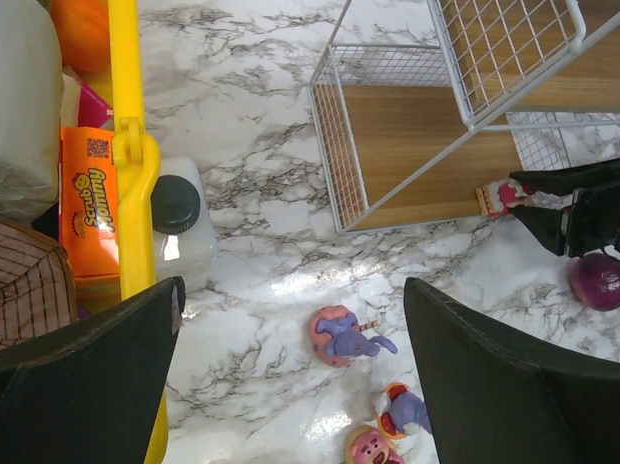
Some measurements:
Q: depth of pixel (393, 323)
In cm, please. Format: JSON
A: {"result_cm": 45.3}
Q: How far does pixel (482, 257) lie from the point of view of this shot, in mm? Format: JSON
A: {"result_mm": 512}
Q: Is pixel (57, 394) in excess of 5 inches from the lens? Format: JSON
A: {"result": false}
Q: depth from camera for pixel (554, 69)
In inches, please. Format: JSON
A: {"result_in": 7.1}
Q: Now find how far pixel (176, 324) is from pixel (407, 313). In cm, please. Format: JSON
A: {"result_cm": 8.5}
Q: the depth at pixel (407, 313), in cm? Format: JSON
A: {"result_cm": 14.5}
